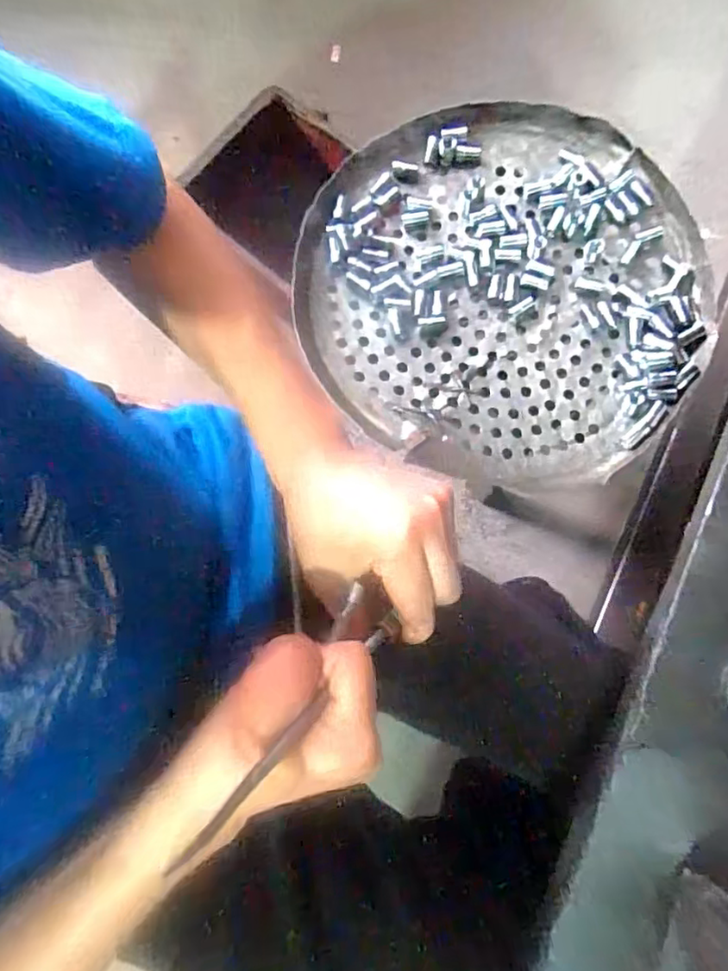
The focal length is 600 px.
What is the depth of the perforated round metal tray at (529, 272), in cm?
57.2
